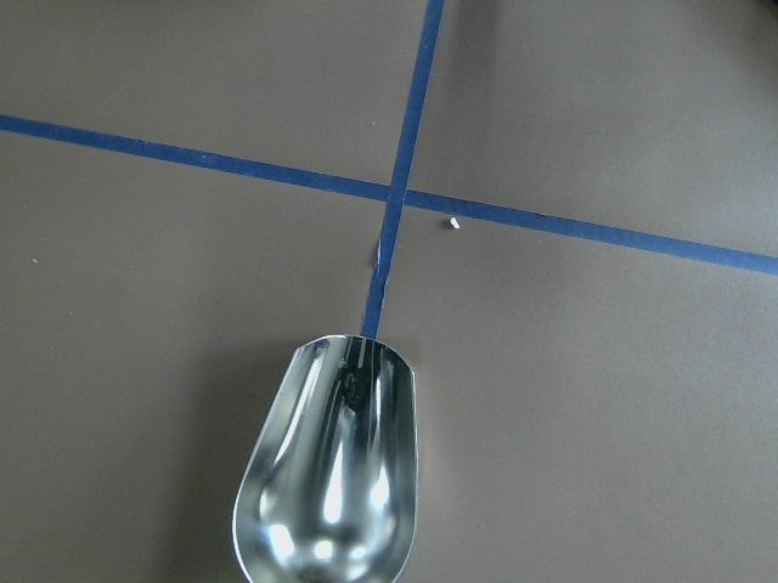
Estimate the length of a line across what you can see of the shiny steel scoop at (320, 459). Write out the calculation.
Actual span ~ 9.2 cm
Edge pixels: (251, 459), (416, 459)
Span in pixels = 416 - 251 = 165 px
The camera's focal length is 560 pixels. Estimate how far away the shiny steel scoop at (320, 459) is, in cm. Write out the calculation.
Depth = focal length * actual span / span in pixels = 560 * 9.2 / 165 = 31.2 cm
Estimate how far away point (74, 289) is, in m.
0.35
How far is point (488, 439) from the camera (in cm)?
33.7
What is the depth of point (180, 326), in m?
0.35
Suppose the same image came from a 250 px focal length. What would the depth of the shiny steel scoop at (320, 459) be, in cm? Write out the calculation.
Depth = focal length * actual span / span in pixels = 250 * 9.2 / 165 = 13.9 cm
